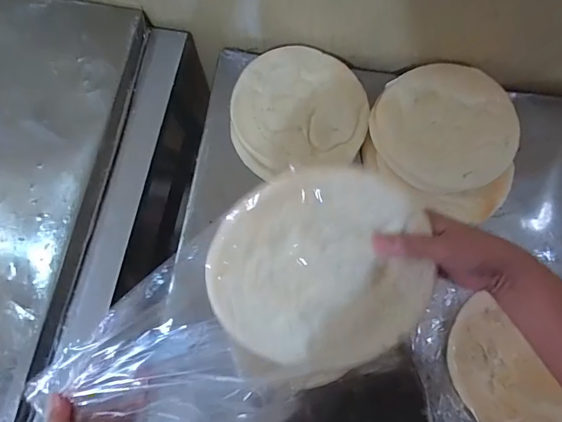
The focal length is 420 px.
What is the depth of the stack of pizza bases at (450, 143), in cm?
60.8
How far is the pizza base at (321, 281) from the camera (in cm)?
37.2
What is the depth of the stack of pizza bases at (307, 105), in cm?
62.7
